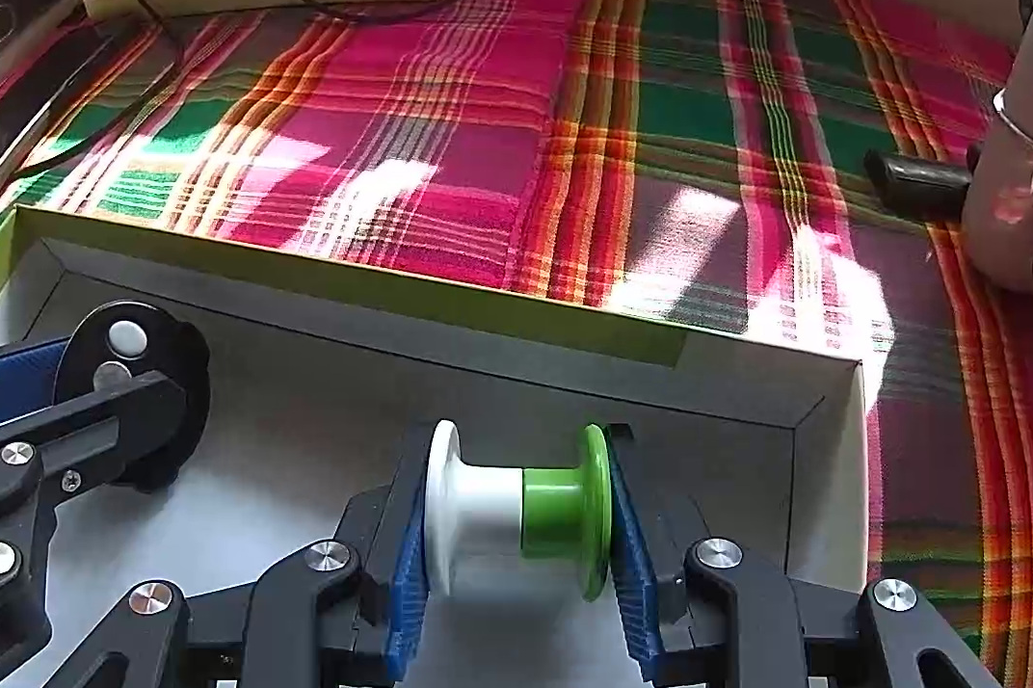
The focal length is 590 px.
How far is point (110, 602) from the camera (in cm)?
10.9
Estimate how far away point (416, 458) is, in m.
0.102
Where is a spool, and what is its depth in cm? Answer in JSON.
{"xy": [483, 511], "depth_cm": 9.4}
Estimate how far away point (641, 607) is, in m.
0.074
